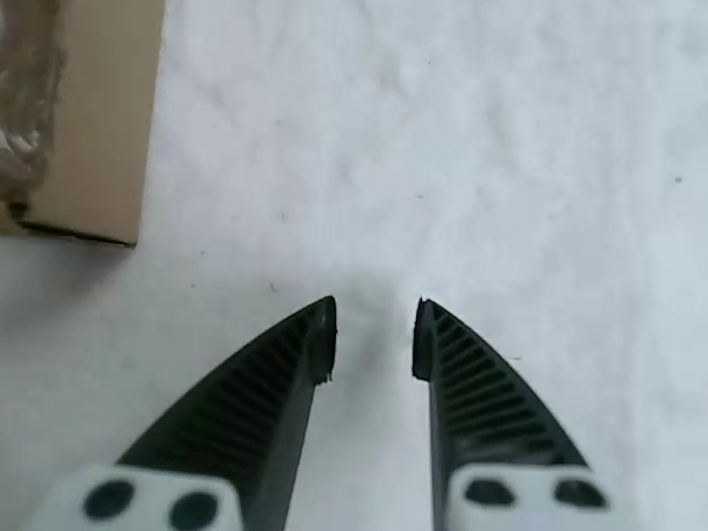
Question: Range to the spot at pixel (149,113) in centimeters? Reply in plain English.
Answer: 17.8cm or so.

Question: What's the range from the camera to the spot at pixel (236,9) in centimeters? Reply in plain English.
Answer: Close to 19.0cm.

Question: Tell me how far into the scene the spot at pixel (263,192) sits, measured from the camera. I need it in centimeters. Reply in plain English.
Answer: Roughly 18.5cm from the viewpoint.

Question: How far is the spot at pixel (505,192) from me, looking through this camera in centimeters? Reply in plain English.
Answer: The depth is 19.2cm.

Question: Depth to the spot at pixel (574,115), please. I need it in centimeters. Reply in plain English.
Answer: Estimated at 19.6cm.

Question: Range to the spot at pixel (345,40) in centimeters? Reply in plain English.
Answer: It's 19.1cm away.

